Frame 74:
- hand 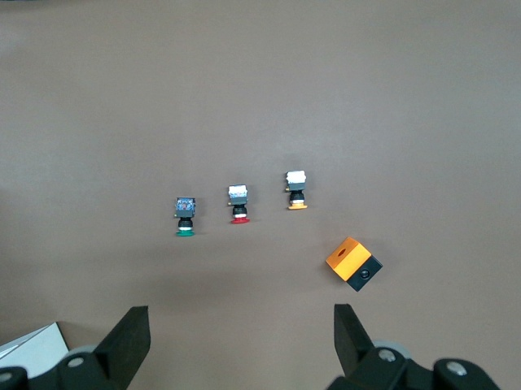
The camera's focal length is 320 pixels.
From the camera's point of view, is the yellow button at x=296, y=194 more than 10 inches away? Yes.
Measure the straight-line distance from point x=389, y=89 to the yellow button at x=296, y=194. I'd say 11.6 inches.
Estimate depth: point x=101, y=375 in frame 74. That's 3.9 inches.
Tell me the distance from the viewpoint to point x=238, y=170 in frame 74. The depth is 26.1 inches.
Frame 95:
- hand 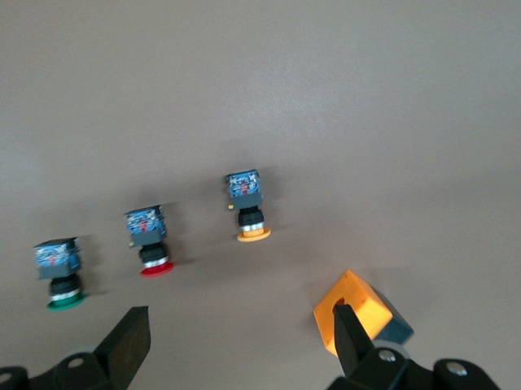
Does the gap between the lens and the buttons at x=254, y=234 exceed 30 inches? No.
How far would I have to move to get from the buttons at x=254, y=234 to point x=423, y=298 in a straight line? About 9.5 inches apart.
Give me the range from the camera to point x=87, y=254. 15.1 inches.
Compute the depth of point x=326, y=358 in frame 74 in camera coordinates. About 26.8 inches.
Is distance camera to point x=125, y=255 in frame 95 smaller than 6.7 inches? No.
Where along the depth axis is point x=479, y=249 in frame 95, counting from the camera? Close to 15.6 inches.
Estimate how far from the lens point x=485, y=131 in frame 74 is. I'd say 26.0 inches.
